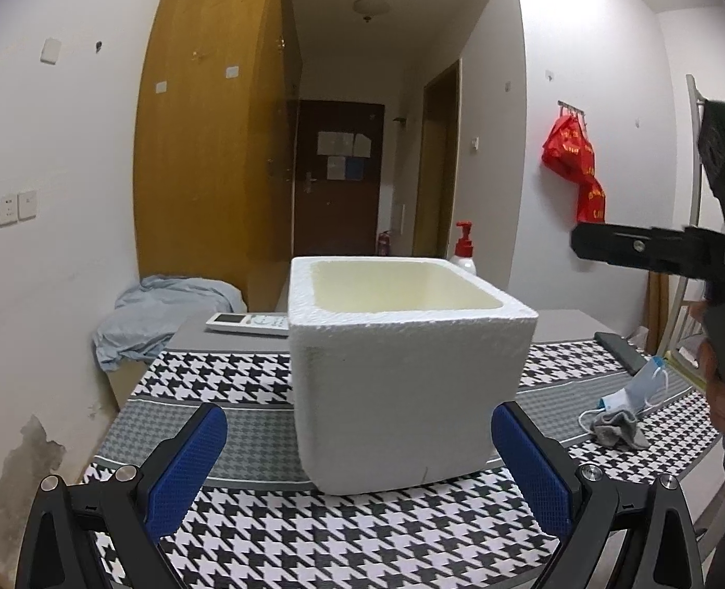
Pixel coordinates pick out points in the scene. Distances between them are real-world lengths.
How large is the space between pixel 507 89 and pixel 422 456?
181.2cm

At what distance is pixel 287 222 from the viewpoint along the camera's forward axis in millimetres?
3214

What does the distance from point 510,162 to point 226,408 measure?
5.398 feet

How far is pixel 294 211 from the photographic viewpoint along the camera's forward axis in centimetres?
382.0

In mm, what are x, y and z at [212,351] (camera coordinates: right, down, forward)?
(-227, 85, 443)

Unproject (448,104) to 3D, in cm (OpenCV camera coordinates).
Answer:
(71.1, -157.7, 225.0)

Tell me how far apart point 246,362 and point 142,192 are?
1.33m

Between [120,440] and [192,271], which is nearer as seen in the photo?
[120,440]

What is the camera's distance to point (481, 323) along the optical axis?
0.20 m

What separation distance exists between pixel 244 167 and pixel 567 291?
1793mm

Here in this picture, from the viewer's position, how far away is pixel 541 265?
1484 mm

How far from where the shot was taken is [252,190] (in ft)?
4.85

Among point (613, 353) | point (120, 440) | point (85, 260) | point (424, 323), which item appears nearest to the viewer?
point (424, 323)

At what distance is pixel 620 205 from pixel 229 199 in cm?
216.8

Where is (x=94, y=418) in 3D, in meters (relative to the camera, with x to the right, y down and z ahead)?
(-1.065, 0.476, 0.862)

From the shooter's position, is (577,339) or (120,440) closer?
(120,440)

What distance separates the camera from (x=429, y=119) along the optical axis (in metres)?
2.58

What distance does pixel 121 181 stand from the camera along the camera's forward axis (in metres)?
1.09

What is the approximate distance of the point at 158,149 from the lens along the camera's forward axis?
3.826 ft

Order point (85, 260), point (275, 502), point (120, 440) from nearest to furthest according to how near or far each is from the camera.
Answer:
point (275, 502) → point (120, 440) → point (85, 260)

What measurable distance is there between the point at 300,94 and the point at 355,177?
1301 millimetres

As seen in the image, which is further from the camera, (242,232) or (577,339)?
(242,232)

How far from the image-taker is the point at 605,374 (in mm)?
423
